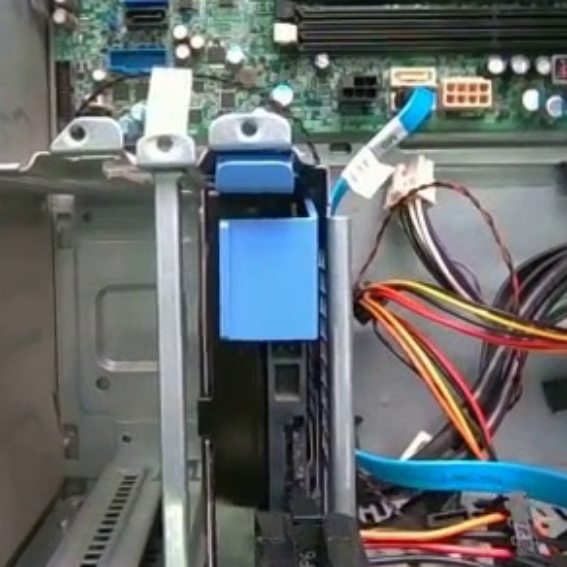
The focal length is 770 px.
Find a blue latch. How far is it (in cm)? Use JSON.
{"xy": [268, 257], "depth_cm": 16.5}
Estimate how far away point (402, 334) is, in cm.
26.0
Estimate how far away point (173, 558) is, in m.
0.171
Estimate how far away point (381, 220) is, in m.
0.315
